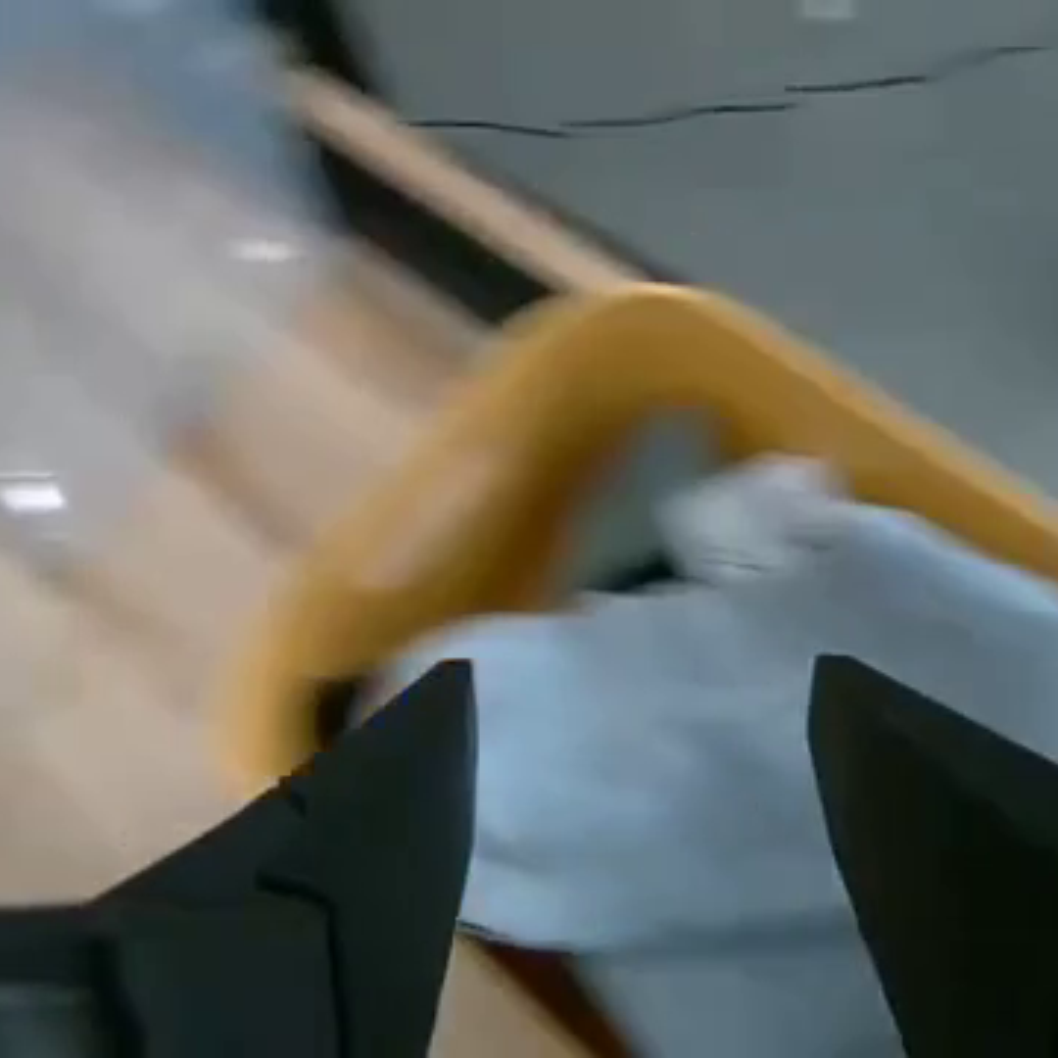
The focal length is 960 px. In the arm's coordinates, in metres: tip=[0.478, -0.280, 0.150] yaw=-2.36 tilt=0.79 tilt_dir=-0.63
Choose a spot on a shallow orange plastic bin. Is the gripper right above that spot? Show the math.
Shallow orange plastic bin: pixel (442, 553)
Going straight down, the gripper lands at: (684, 784)
Error right in the image ≈ -0.055 m
Error up in the image ≈ 0.058 m
Image right, in the arm's axes = (cos(yaw), sin(yaw)) = (cos(-2.36), sin(-2.36)) = (-0.710, -0.704)
Image up, in the arm's axes = (-sin(yaw), cos(yaw)) = (0.704, -0.710)
Move = error right * image right + error up * image up = -0.055 * (-0.710, -0.704) + 0.058 * (0.704, -0.710) = (0.080, -0.002) m
New position = tip + move = (0.478, -0.280) + (0.080, -0.002) = (0.558, -0.282) m
Length of the move = sqrt(0.080^2 + (-0.002)^2) = 0.080 m
Lined up (within 0.02 m)? 0.080 >= 0.02, so no
